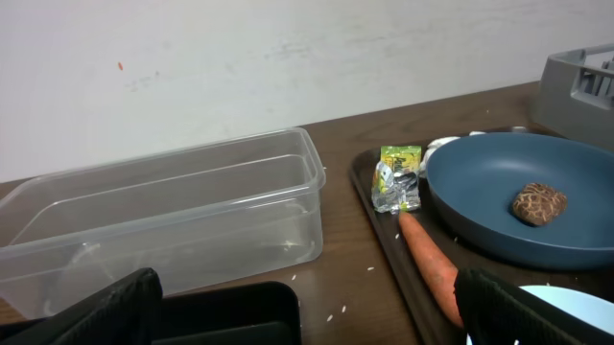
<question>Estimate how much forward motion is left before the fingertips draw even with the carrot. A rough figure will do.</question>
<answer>About 13 cm along the axis.</answer>
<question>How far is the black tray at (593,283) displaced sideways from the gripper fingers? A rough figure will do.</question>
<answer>About 24 cm right.</answer>
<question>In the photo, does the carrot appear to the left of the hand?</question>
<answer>No.</answer>
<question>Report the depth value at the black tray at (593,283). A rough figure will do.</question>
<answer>About 26 cm from the camera.</answer>
